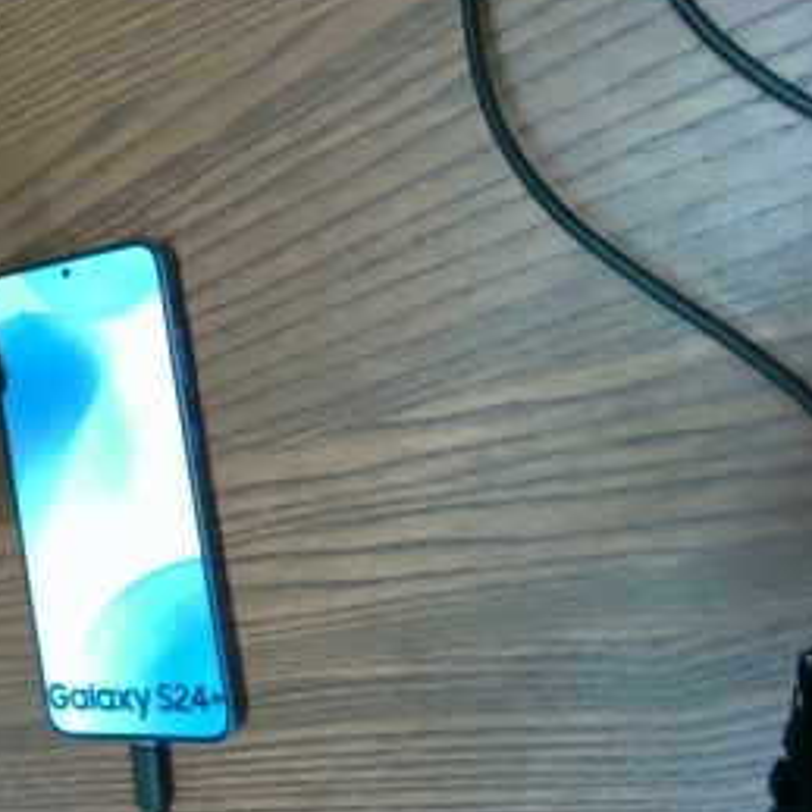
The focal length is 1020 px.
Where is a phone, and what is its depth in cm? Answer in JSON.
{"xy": [108, 456], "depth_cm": 33.0}
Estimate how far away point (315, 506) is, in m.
0.31
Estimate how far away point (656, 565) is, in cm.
26.6
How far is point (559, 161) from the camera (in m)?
0.27
